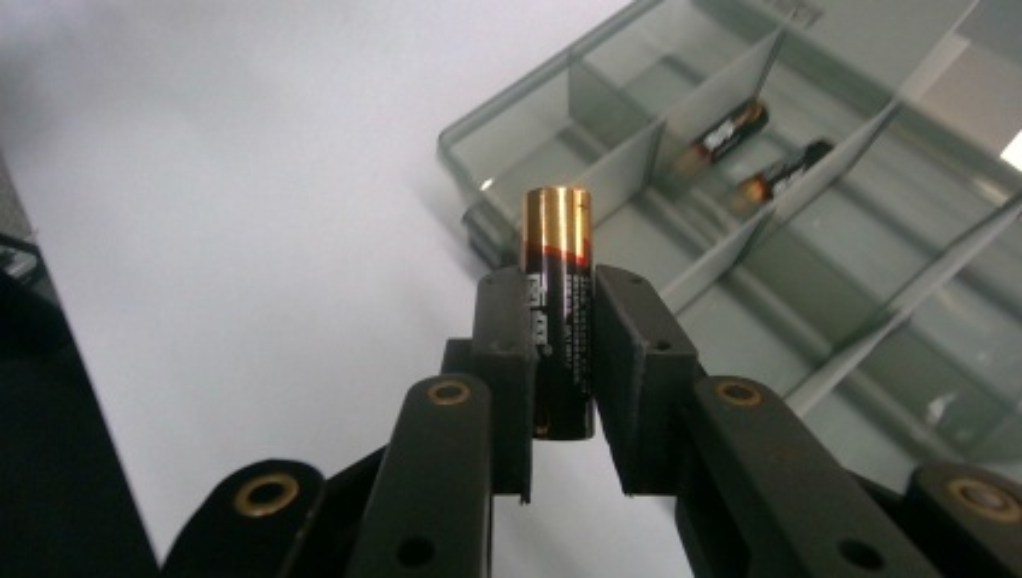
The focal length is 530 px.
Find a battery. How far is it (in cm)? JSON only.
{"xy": [555, 256], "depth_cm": 9.7}
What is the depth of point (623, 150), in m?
0.181
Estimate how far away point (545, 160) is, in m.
0.231
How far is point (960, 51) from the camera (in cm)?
22.9
